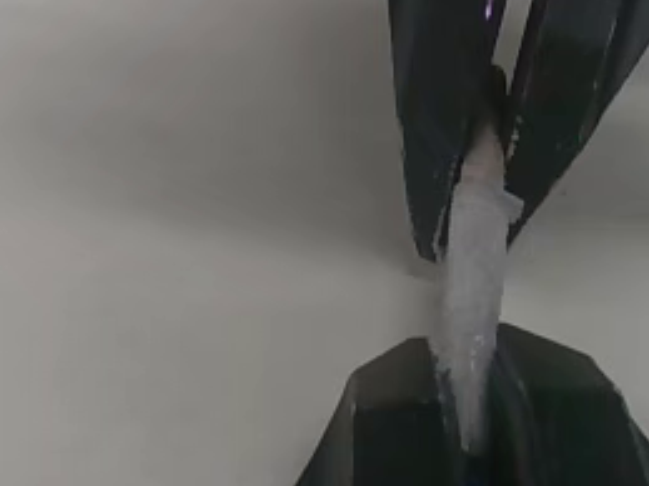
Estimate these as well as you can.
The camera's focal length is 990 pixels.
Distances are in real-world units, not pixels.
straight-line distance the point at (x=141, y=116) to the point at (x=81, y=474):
4 cm.
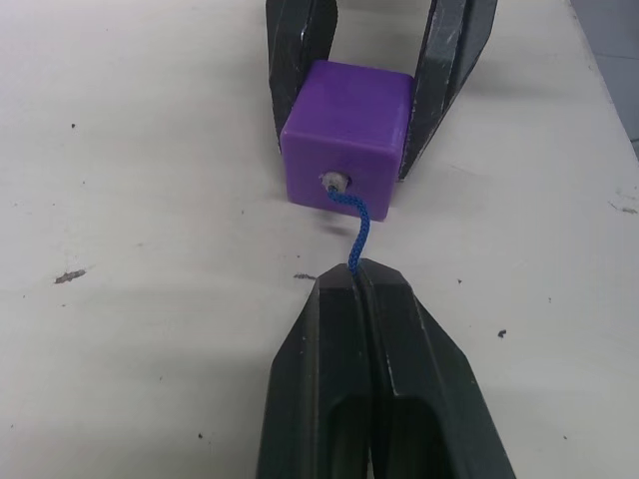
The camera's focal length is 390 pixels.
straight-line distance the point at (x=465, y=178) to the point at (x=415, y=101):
3 cm.
